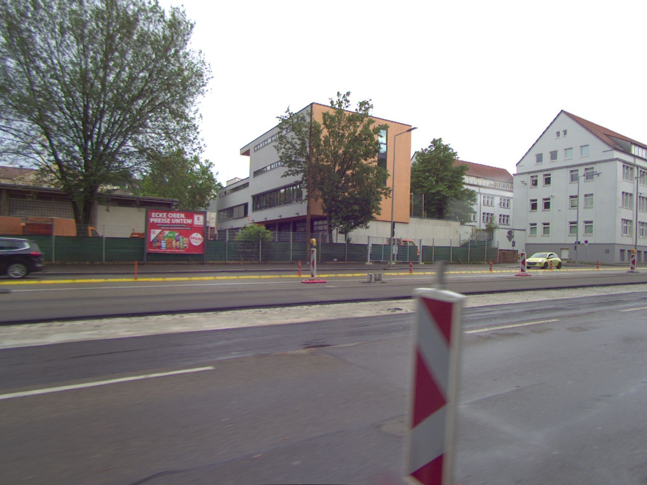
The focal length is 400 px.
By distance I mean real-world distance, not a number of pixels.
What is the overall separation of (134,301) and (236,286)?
11.3ft

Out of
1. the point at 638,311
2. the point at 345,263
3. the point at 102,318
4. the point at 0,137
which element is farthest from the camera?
the point at 345,263

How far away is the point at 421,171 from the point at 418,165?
1.48m

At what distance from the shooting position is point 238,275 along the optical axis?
17.0 m

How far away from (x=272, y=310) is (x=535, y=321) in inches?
217

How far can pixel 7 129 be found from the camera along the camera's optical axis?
68.1 ft

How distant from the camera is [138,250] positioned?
24.1m

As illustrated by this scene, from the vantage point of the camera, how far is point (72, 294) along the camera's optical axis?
376 inches

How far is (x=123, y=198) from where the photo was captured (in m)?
33.3

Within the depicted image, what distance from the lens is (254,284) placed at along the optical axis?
1260cm

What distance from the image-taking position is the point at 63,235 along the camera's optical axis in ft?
71.9

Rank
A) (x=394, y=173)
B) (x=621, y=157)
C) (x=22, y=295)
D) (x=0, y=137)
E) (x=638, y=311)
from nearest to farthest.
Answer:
(x=22, y=295)
(x=638, y=311)
(x=0, y=137)
(x=394, y=173)
(x=621, y=157)

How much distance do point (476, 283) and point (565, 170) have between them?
190 feet

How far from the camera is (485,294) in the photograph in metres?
12.7

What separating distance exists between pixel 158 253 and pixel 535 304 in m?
21.2

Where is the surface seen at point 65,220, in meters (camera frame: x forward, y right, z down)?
(26.90, -17.90, -1.49)

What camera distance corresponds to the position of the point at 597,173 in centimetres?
5859

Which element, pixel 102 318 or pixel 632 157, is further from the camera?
pixel 632 157

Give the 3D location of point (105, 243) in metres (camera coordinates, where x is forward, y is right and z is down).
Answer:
(23.05, -12.92, 0.03)

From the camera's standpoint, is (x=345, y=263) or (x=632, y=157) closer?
(x=345, y=263)

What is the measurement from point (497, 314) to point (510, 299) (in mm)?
2692

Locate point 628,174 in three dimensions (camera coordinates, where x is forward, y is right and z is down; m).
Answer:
(60.40, 44.66, -9.51)
